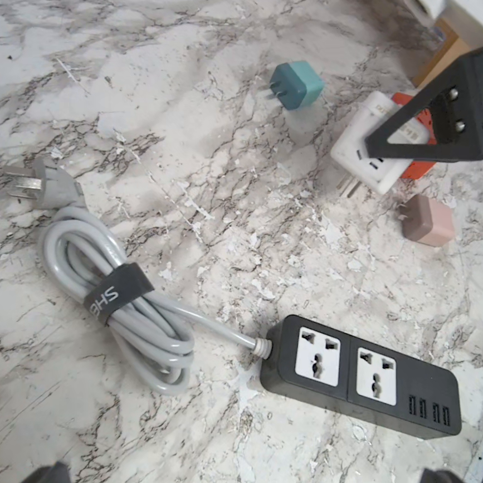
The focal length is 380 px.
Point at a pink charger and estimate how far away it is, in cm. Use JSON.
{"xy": [428, 217], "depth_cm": 38.2}
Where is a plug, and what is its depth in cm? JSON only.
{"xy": [45, 185], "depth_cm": 25.4}
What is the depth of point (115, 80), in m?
0.350
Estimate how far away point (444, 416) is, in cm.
29.0
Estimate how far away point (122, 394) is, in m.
0.247
